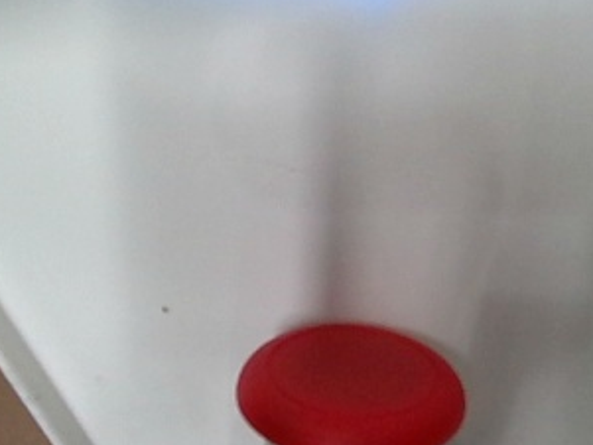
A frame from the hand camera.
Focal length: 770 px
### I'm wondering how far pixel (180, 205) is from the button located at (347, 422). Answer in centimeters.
About 5 centimeters

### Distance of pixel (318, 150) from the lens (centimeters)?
About 14 centimeters

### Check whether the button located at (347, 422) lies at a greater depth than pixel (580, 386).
Nope

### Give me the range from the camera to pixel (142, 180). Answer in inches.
About 6 inches

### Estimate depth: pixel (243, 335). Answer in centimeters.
About 15 centimeters

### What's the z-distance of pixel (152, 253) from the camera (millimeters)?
About 147 millimeters

